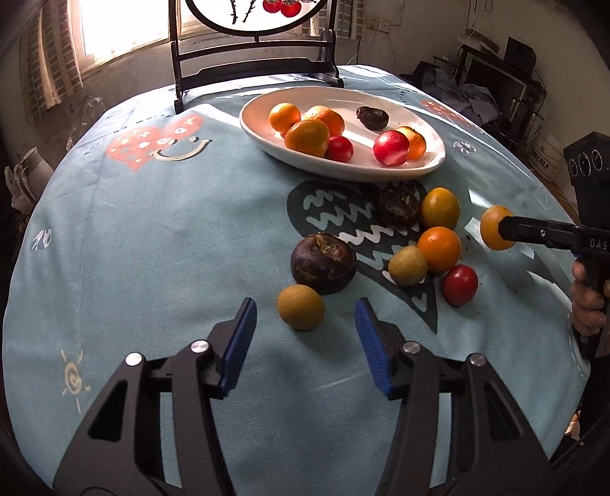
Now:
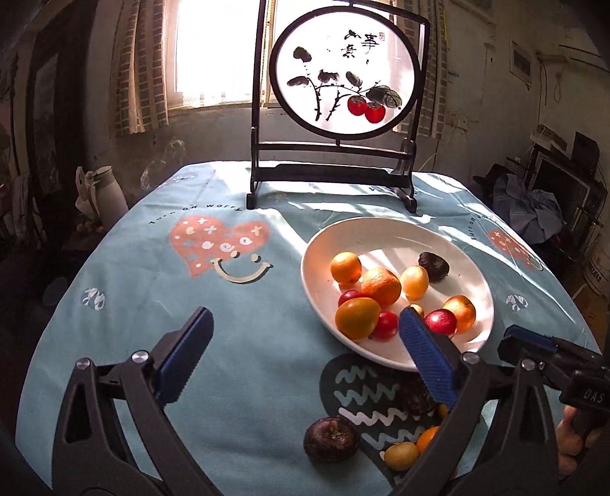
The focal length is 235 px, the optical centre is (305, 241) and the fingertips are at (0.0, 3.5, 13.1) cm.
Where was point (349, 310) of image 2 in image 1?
[298, 129]
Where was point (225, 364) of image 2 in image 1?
[181, 225]
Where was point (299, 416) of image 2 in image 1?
[276, 250]
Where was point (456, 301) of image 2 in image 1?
[403, 129]
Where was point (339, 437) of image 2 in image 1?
[330, 250]
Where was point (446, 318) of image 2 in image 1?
[397, 137]
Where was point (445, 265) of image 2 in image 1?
[385, 115]
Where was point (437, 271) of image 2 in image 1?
[378, 118]
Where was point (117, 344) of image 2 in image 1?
[69, 264]
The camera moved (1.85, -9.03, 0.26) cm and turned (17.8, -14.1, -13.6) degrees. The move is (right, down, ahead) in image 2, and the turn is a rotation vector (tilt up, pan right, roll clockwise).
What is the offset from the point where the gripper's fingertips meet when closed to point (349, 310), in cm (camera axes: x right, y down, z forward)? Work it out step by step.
In image 1: (298, 129)
Lens distortion: too large to triangulate
Depth by eye ≈ 19.6 cm
Right of the camera ≈ 3.9 cm
Down from the camera ≈ 6.0 cm
Offset = (right, down, depth) - fingertips = (3.9, 6.0, 19.6) - (0.0, 3.5, 13.1) = (3.9, 2.5, 6.5) cm
If I closed now, would that point be between the fingertips? no
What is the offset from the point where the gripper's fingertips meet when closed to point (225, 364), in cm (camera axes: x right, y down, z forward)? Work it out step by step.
In image 1: (181, 225)
Lens distortion: too large to triangulate
Depth by eye ≈ 18.9 cm
Right of the camera ≈ -7.5 cm
Down from the camera ≈ 11.5 cm
Offset = (right, down, depth) - fingertips = (-7.5, 11.5, 18.9) - (0.0, 3.5, 13.1) = (-7.5, 8.0, 5.8) cm
If I closed now, would that point be between the fingertips? no
